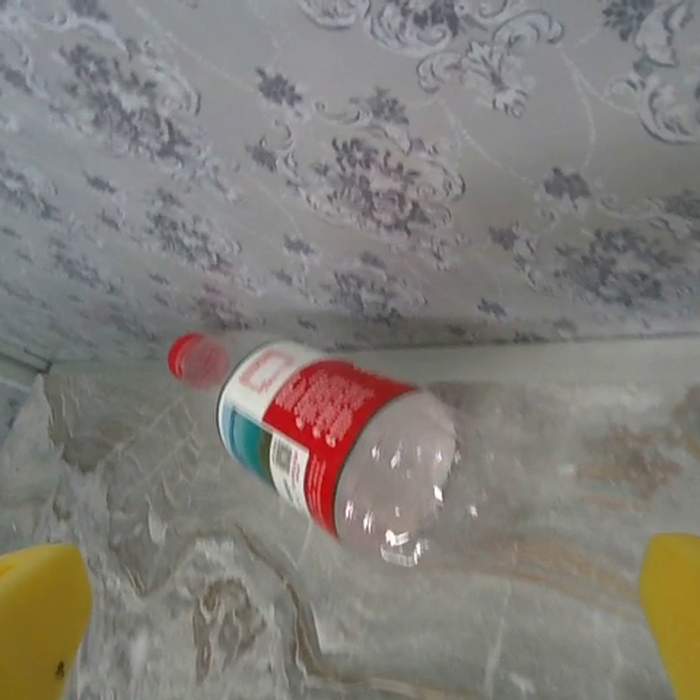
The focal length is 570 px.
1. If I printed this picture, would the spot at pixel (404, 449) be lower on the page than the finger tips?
No.
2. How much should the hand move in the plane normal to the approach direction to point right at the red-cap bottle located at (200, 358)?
It's 9.4 cm left and 7.6 cm down in the gripper's frame.
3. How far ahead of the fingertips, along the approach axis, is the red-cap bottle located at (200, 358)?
Looks like 23.5 cm.
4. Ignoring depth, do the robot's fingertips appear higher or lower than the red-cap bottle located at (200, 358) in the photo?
The robot's fingertips are lower in the photo.
